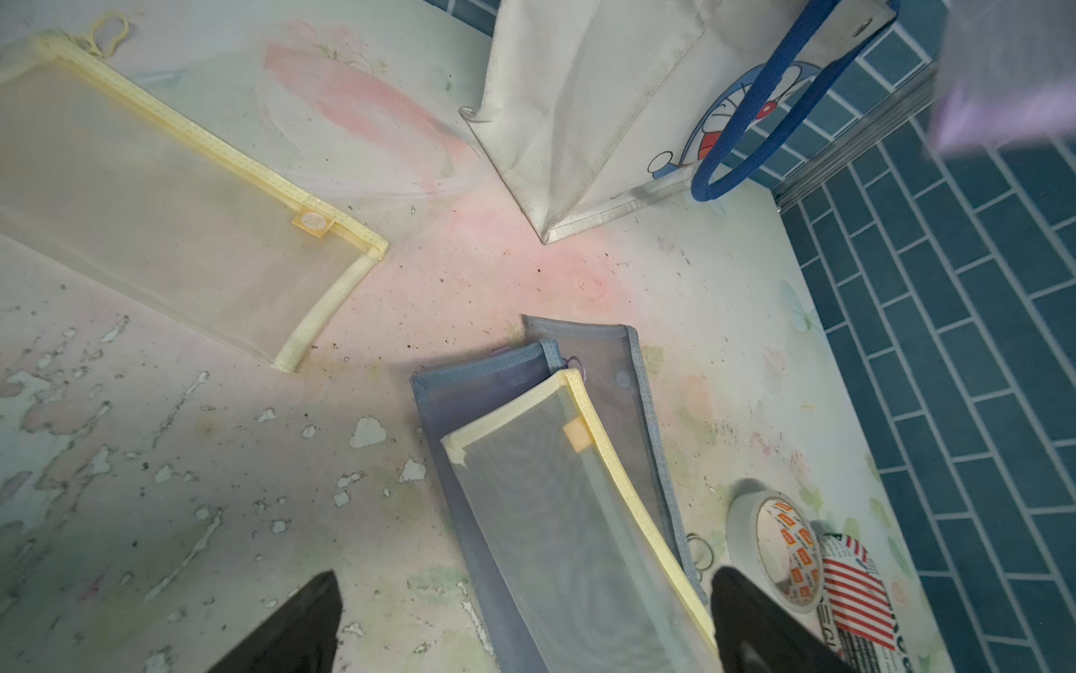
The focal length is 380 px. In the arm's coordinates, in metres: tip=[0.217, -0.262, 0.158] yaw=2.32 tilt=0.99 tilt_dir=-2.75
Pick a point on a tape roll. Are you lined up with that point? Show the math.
Tape roll: pixel (775, 554)
Going straight down, the gripper lands at: (401, 560)
Gap right in the picture ≈ 0.345 m
Gap up in the picture ≈ 0.000 m
Picture right, in the arm's axes = (cos(yaw), sin(yaw)) = (cos(2.32), sin(2.32)) = (-0.681, 0.732)
Picture up, in the arm's axes = (-sin(yaw), cos(yaw)) = (-0.732, -0.681)
Move = gap right × picture right + gap up × picture up = 0.345 × (-0.681, 0.732) + 0.000 × (-0.732, -0.681) = (-0.235, 0.253) m
Goal = tip + move = (0.217, -0.262) + (-0.235, 0.253) = (-0.018, -0.009) m
Length of the move = √((-0.235)² + 0.253²) = 0.345 m
Lined up (within 0.02 m)? 0.345 ≥ 0.02, so no
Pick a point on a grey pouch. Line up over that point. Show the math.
Grey pouch: pixel (603, 346)
Going straight down, the gripper lands at: (401, 560)
Gap right in the picture ≈ 0.156 m
Gap up in the picture ≈ 0.161 m
Picture right, in the arm's axes = (cos(yaw), sin(yaw)) = (cos(2.32), sin(2.32)) = (-0.681, 0.732)
Picture up, in the arm's axes = (-sin(yaw), cos(yaw)) = (-0.732, -0.681)
Move = gap right × picture right + gap up × picture up = 0.156 × (-0.681, 0.732) + 0.161 × (-0.732, -0.681) = (-0.224, 0.005) m
Goal = tip + move = (0.217, -0.262) + (-0.224, 0.005) = (-0.007, -0.257) m
Length of the move = √((-0.224)² + 0.005²) = 0.224 m
Lined up before moving (within 0.02 m)? 0.224 ≥ 0.02, so no
